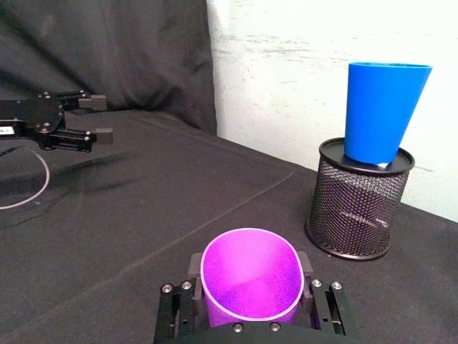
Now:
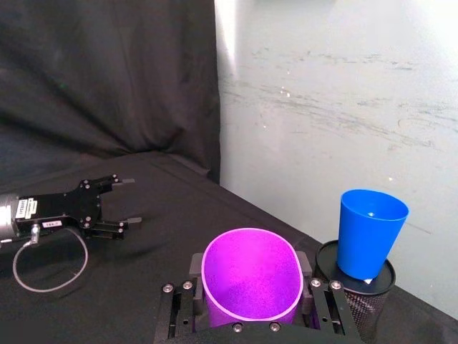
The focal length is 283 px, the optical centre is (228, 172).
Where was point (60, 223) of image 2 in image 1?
[12, 130]
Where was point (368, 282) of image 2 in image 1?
[382, 166]
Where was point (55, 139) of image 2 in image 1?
[21, 87]
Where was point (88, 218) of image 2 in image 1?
[46, 124]
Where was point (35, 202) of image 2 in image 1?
out of view
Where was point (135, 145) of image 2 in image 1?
[114, 100]
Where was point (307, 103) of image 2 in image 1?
[297, 47]
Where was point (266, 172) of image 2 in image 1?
[256, 132]
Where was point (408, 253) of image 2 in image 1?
[409, 196]
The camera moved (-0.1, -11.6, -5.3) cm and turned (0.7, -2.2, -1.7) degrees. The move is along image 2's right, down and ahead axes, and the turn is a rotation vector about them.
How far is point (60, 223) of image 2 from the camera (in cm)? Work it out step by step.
Match in image 1: (12, 130)
Lens distortion: small
Corrected for the turn = (12, 130) rotated by (-0.7, 2.2, 1.7) degrees = (30, 129)
Parallax in y = 129 − 223 = -94 px
Pixels from centre = 129 − 172 = -43 px
Depth = (focal length × move down − pixels from centre × move ahead) ÷ parallax = (283 × (-11.6) − (-43) × (-5.3)) ÷ (-94) = (-3282.8 − 227.9) ÷ (-94) = -3510.7 ÷ (-94) = 37.3 cm
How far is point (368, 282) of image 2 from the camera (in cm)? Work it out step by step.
Match in image 1: (382, 166)
Lens distortion: small
Corrected for the turn = (382, 166) rotated by (-0.7, 2.2, 1.7) degrees = (396, 174)
Parallax in y = 174 − 282 = -108 px
Pixels from centre = 174 − 172 = 2 px
Depth = (focal length × move down − pixels from centre × move ahead) ÷ parallax = (283 × (-11.6) − 2 × (-5.3)) ÷ (-108) = (-3282.8 − (-10.6)) ÷ (-108) = -3272.2 ÷ (-108) = 30.3 cm
